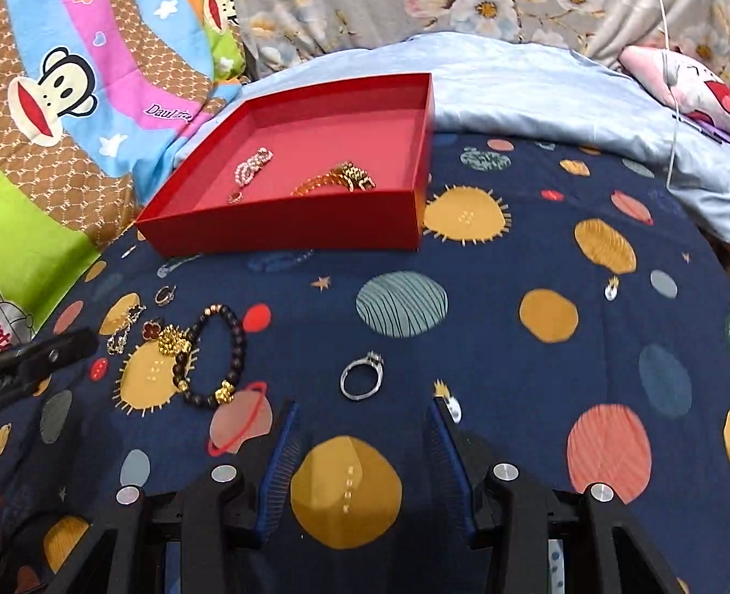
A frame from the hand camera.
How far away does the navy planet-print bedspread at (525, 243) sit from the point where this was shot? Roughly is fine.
It's roughly 20 centimeters from the lens.
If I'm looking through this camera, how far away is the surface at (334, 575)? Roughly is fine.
It's about 9 centimeters away.
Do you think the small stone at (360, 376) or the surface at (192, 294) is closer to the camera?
It's the small stone at (360, 376).
